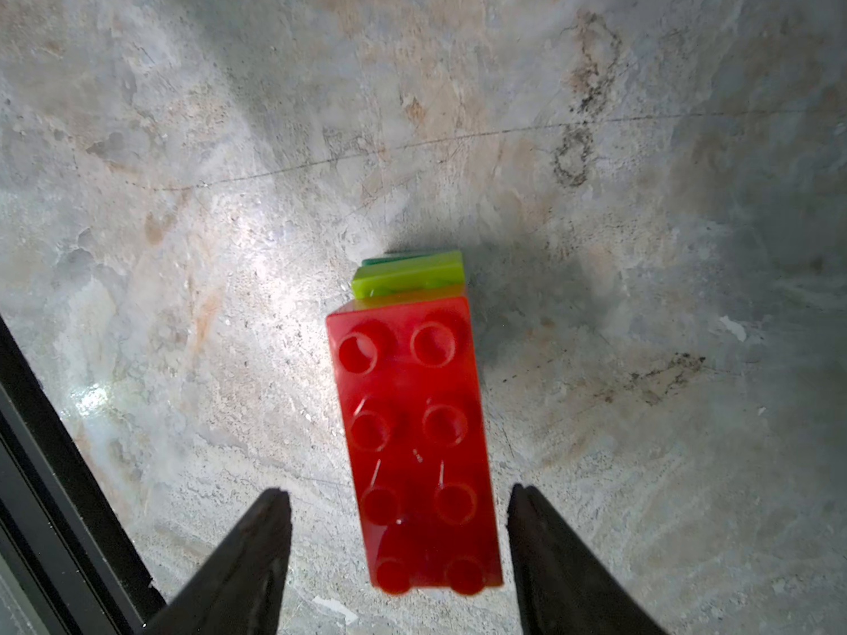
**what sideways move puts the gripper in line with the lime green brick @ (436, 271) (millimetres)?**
right 13 millimetres

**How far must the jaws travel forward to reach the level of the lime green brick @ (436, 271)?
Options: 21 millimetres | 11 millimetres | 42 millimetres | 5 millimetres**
42 millimetres

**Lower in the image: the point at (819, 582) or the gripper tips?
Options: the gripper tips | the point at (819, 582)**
the point at (819, 582)

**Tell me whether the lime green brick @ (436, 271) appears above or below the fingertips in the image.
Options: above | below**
above

